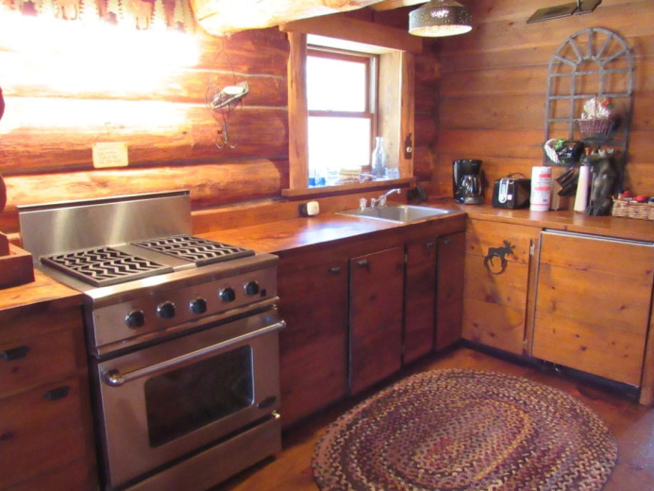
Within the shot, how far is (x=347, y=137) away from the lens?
3.46 metres

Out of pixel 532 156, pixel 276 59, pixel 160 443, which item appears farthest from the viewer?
pixel 532 156

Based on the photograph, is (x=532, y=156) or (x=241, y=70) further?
(x=532, y=156)

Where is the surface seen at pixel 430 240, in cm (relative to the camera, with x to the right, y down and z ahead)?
(57, -3, 290)

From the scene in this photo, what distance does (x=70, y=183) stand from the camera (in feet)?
6.88

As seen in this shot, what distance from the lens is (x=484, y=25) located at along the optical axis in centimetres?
347

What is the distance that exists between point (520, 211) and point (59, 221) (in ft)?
7.85

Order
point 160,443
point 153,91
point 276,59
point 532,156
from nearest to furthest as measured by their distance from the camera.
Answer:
point 160,443, point 153,91, point 276,59, point 532,156

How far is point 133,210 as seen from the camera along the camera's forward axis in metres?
2.25

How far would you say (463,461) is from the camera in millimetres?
2153

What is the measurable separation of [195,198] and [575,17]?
2402 mm

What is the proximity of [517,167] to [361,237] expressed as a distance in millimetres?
1533

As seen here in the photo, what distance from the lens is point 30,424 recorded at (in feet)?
4.99

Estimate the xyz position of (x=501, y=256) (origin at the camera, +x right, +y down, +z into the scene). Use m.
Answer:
(0.99, 0.06, 3.02)

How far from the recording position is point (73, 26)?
2.02m

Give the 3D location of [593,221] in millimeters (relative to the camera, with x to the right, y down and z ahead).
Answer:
(1405, -127, 2795)

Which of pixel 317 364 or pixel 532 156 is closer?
pixel 317 364

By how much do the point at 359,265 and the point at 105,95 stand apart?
1.29 m

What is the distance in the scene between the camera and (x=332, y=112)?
3.27 meters

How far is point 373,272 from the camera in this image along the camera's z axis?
2.57 meters

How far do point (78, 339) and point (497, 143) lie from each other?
2858 millimetres

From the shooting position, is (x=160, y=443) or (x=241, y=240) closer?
(x=160, y=443)

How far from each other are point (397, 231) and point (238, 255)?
3.19ft
